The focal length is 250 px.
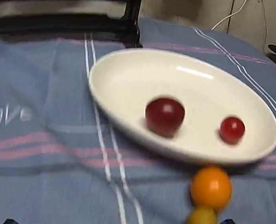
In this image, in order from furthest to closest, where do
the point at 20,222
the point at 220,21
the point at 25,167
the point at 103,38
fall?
the point at 220,21 → the point at 103,38 → the point at 25,167 → the point at 20,222

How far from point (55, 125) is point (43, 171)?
0.069m

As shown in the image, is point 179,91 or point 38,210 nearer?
point 38,210

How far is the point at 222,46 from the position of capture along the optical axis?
1.927 ft

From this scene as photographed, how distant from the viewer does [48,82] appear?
1.050ft

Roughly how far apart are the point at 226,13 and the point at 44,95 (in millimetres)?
1173

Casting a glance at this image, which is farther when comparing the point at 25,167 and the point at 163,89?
the point at 163,89

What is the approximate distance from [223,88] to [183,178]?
21.1 cm

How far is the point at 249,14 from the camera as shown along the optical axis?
1195 mm

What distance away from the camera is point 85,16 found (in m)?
0.454

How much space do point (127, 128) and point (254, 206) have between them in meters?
0.149

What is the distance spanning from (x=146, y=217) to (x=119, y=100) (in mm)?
161

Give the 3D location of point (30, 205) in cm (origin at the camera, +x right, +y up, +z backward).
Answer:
(-8.4, -7.2, -17.1)

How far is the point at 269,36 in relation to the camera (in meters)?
1.284

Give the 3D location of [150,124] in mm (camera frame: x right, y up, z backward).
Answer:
(13, -13, -253)

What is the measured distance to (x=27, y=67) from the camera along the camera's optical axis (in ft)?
1.147

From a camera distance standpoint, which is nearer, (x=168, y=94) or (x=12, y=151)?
(x=12, y=151)

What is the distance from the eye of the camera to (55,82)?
32.3 cm

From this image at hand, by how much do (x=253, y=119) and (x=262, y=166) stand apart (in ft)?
0.288

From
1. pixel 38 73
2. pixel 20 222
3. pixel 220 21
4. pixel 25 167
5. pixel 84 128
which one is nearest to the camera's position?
pixel 20 222

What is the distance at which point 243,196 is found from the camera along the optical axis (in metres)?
0.221

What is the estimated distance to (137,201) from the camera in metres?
0.193

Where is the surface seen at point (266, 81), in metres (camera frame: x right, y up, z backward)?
(0.271, 0.073, -0.473)
